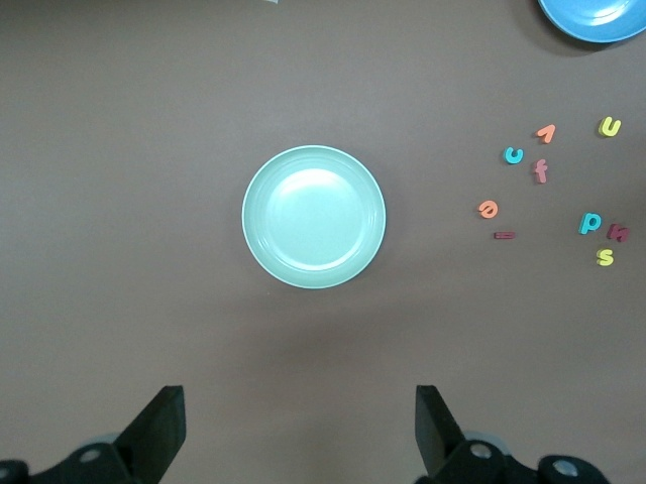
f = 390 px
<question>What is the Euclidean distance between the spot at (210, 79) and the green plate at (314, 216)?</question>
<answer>about 23.7 cm</answer>
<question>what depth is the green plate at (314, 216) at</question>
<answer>about 55.8 cm</answer>
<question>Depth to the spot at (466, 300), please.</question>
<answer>about 58.3 cm</answer>
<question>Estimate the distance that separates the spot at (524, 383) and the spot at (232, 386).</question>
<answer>about 45.0 cm</answer>
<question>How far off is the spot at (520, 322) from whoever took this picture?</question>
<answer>about 58.8 cm</answer>
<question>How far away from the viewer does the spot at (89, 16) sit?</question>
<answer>about 52.4 cm</answer>
